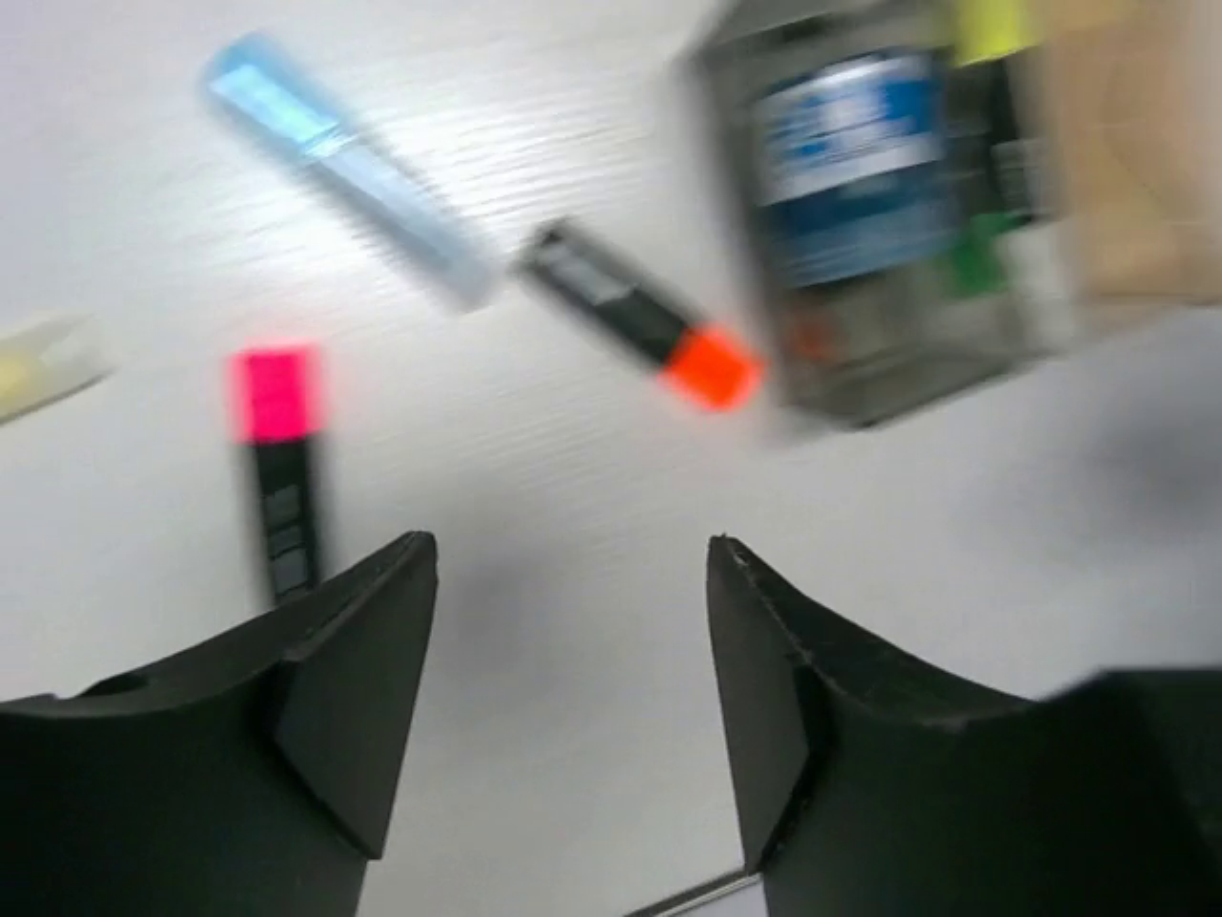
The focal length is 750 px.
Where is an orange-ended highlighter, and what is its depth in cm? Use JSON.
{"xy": [631, 316], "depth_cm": 29.7}
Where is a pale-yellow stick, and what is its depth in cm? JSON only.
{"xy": [39, 363], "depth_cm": 25.5}
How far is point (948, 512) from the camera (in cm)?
36.1
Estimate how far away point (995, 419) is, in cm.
35.8
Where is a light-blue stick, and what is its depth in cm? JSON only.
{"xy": [354, 163], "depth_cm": 26.9}
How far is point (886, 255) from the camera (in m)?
0.26
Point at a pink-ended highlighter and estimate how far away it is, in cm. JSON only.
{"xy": [283, 449], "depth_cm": 27.4}
